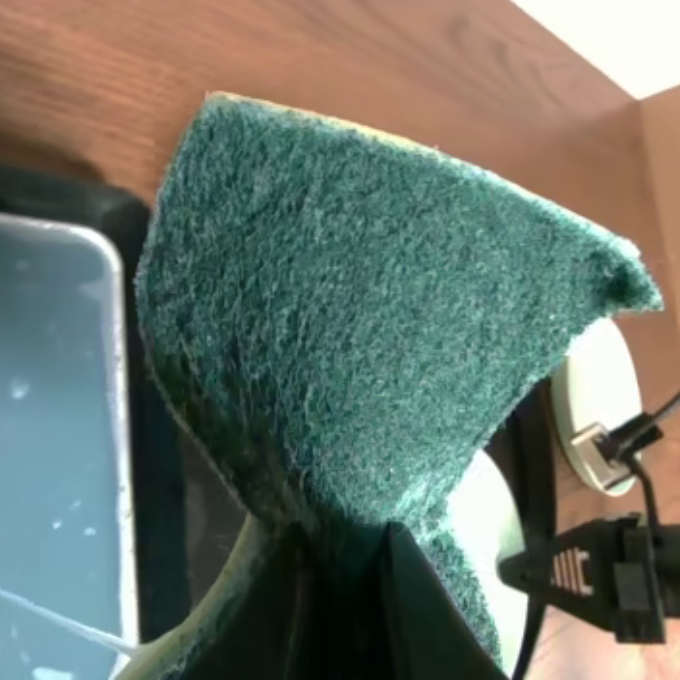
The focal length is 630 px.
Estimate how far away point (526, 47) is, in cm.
72.3
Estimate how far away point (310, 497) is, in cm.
8.4
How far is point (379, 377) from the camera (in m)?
0.083
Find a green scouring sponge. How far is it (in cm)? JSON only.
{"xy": [371, 290], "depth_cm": 8.1}
